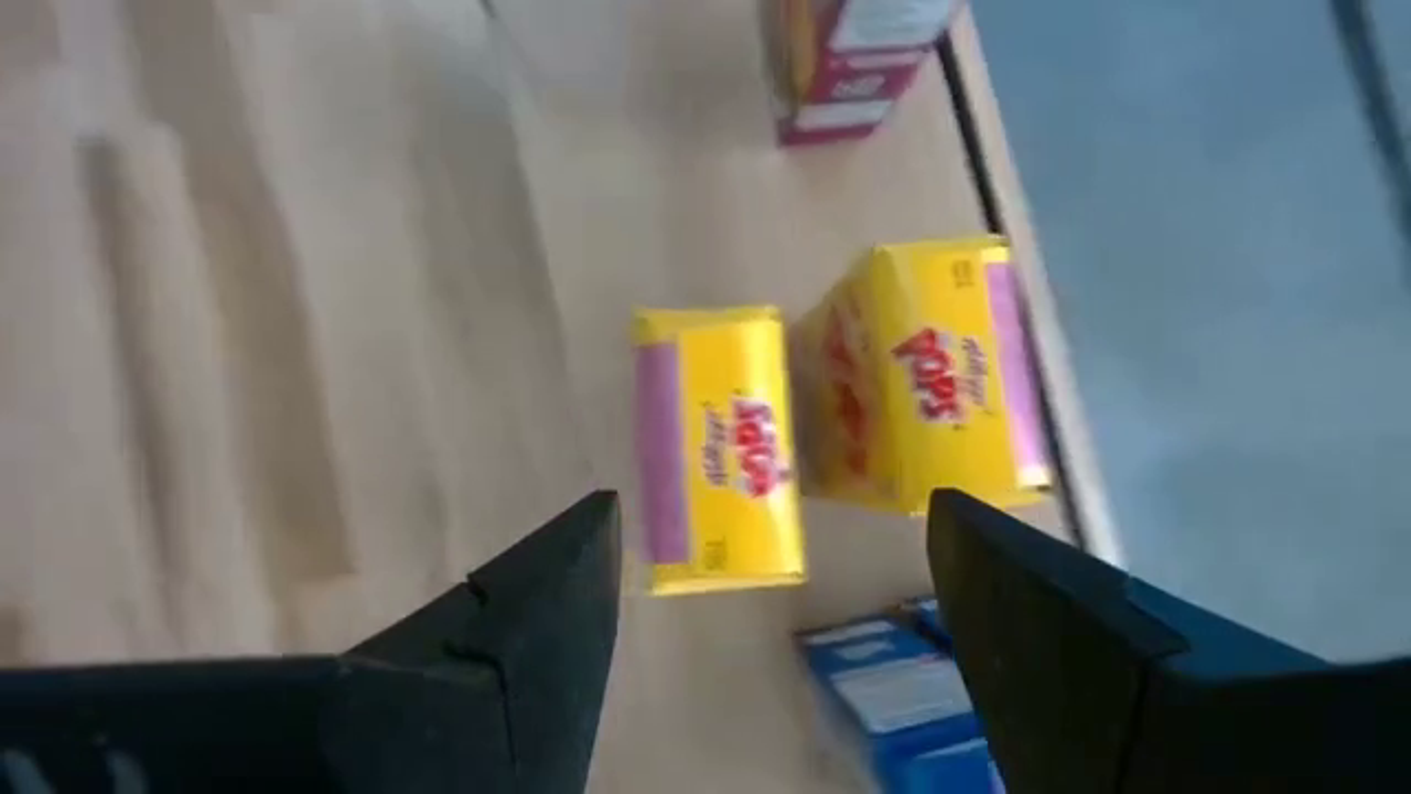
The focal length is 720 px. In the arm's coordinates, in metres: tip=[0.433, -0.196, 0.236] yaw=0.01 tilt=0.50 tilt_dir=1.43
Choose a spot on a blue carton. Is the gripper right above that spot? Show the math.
Blue carton: at (898, 713)
Spot straight below the gripper: (742, 514)
Offset right in the picture ≈ 0.044 m
Offset up in the picture ≈ -0.054 m
Picture right, in the arm's axes = (cos(yaw), sin(yaw)) = (cos(0.01), sin(0.01)) = (1.000, 0.010)
Picture up, in the arm's axes = (-sin(yaw), cos(yaw)) = (-0.010, 1.000)
Move = offset right · picture right + offset up · picture up = 0.044 · (1.000, 0.010) + (-0.054) · (-0.010, 1.000) = (0.045, -0.054) m
New position = tip + move = (0.433, -0.196) + (0.045, -0.054) = (0.478, -0.250) m
Distance to move = √(0.045² + (-0.054)²) = 0.070 m
Lined up (within 0.02 m)? 0.070 ≥ 0.02, so no
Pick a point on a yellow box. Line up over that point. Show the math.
Yellow box: at (713, 376)
Spot straight below the gripper: (742, 514)
Offset right in the picture ≈ -0.008 m
Offset up in the picture ≈ 0.033 m
Picture right, in the arm's axes = (cos(yaw), sin(yaw)) = (cos(0.01), sin(0.01)) = (1.000, 0.010)
Picture up, in the arm's axes = (-sin(yaw), cos(yaw)) = (-0.010, 1.000)
Move = offset right · picture right + offset up · picture up = -0.008 · (1.000, 0.010) + 0.033 · (-0.010, 1.000) = (-0.008, 0.033) m
New position = tip + move = (0.433, -0.196) + (-0.008, 0.033) = (0.425, -0.163) m
Distance to move = √((-0.008)² + 0.033²) = 0.034 m
Lined up to begin with (within 0.02 m)? 0.034 ≥ 0.02, so no
